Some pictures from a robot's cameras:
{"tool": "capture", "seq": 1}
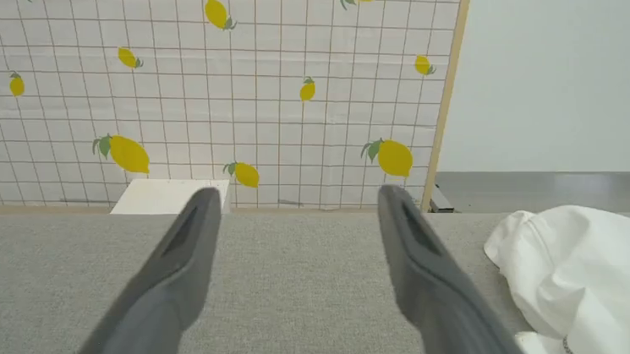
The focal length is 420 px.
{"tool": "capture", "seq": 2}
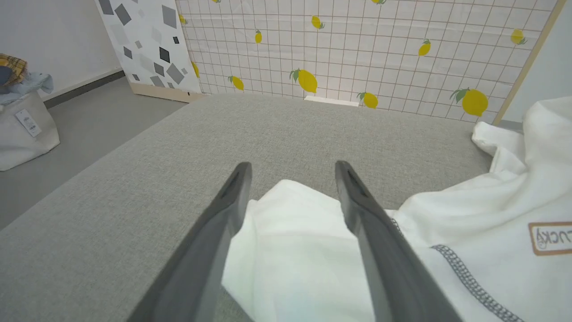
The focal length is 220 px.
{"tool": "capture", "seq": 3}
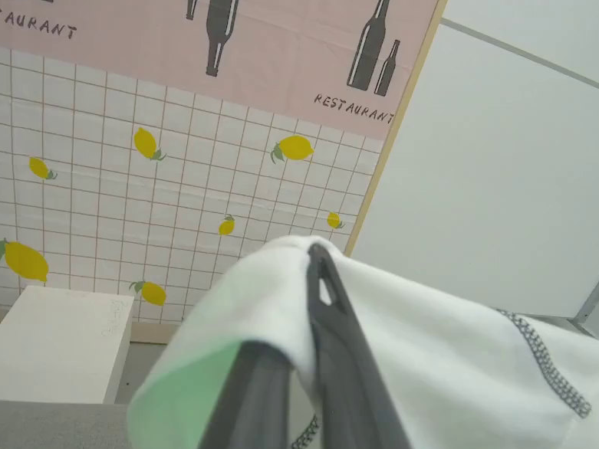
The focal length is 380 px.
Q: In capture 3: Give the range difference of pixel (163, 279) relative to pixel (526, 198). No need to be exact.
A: -359mm
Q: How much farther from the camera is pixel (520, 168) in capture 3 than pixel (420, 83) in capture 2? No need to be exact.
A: 389mm
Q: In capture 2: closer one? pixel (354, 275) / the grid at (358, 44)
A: pixel (354, 275)
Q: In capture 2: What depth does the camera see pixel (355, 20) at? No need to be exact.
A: 718mm
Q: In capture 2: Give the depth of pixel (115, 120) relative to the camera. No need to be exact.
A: 1139mm
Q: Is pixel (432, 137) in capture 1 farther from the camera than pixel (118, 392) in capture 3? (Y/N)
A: Y
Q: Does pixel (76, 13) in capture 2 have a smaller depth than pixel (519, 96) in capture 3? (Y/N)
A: N
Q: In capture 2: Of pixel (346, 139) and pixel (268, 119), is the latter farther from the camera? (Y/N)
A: Y
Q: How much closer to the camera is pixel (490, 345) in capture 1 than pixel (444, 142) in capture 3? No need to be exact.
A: 978mm
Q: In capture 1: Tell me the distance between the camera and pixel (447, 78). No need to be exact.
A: 889mm
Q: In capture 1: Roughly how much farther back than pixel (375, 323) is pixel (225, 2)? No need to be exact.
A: 478mm
